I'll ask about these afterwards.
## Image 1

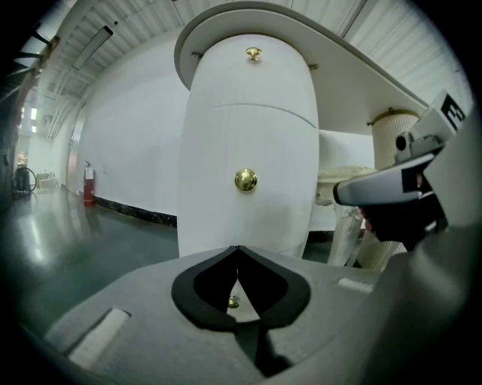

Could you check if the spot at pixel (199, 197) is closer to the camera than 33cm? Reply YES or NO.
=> YES.
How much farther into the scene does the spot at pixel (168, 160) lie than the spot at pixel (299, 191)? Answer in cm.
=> 51.6
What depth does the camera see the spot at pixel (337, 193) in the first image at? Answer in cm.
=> 9.2
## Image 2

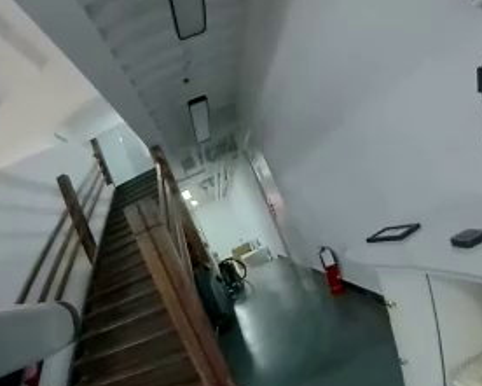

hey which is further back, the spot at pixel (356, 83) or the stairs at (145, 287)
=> stairs at (145, 287)
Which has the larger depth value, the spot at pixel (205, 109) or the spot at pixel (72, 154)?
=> spot at pixel (72, 154)
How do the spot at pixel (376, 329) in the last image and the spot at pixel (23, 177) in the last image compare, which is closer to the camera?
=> spot at pixel (376, 329) in the last image
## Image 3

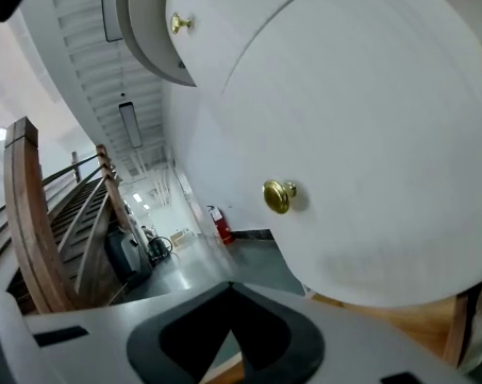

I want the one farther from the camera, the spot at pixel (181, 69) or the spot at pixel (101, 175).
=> spot at pixel (101, 175)
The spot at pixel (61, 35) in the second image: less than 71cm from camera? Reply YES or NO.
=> NO.
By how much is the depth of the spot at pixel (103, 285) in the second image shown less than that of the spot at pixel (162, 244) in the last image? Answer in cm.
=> 64.6
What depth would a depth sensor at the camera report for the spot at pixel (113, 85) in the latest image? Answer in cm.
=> 170.9
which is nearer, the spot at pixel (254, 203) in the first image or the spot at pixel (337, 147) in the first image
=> spot at pixel (254, 203) in the first image
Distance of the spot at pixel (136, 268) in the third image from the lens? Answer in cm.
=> 162.4
